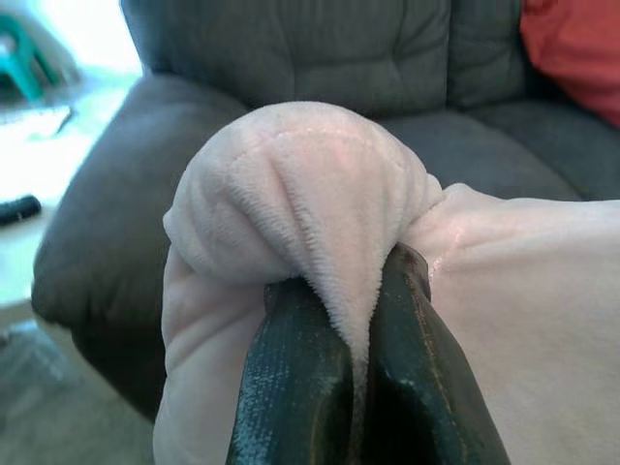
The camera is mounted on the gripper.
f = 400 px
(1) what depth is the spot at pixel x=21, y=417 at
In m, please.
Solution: around 0.839 m
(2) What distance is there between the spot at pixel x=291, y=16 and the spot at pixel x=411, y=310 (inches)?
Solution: around 33.2 in
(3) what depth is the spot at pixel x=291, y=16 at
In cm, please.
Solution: around 78.1 cm
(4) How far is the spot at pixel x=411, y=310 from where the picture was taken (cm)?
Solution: around 6.2 cm
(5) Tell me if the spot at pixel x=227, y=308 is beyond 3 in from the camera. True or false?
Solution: true
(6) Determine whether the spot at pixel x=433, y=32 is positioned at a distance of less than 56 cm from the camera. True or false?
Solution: false
